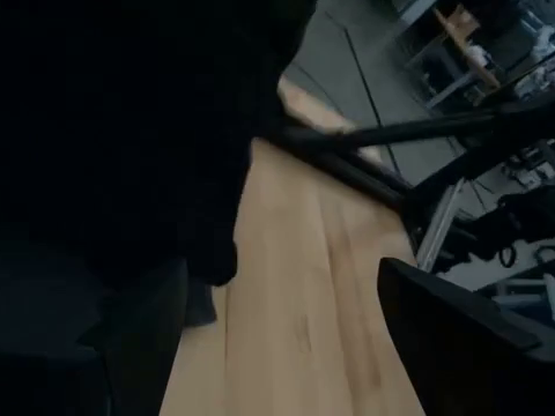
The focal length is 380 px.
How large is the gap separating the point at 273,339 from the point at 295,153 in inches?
10.29

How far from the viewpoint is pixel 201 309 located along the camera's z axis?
0.27m

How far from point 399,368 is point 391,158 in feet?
9.94

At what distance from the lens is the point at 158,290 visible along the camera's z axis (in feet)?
0.26

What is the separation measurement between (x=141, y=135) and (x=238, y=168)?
0.221ft

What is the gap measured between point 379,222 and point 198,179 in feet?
1.30

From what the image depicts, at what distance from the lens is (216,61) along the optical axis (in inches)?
7.54

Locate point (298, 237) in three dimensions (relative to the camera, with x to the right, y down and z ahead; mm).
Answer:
(23, 33, 418)

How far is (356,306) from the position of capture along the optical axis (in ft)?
1.37

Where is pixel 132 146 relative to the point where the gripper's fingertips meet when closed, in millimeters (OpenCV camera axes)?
(-76, -51, 74)

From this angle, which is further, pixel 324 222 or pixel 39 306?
pixel 324 222

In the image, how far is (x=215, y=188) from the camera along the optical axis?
0.23m

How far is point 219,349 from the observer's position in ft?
0.92

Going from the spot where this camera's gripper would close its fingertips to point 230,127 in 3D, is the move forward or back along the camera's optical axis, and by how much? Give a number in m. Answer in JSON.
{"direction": "forward", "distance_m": 0.105}

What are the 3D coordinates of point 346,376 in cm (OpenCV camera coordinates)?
(6.4, 15.7, 35.2)

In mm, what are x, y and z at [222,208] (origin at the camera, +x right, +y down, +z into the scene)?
(-35, 0, 237)

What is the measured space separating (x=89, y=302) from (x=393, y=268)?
0.602ft

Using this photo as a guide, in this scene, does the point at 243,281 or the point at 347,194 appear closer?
the point at 243,281

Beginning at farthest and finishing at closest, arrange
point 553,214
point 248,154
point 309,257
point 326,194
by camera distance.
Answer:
point 553,214 > point 326,194 > point 309,257 > point 248,154

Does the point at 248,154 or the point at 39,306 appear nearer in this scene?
the point at 39,306

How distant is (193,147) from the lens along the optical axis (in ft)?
0.68

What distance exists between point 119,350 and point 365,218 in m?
0.50

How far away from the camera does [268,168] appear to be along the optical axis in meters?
0.46

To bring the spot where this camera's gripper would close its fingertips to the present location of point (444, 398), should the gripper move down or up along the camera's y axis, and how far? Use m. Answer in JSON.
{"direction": "down", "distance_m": 0.020}

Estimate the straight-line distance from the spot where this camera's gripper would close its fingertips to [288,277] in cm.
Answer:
26.6

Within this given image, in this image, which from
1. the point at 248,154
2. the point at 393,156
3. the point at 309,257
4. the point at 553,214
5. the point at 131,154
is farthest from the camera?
the point at 393,156

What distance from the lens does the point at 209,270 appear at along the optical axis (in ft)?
0.80
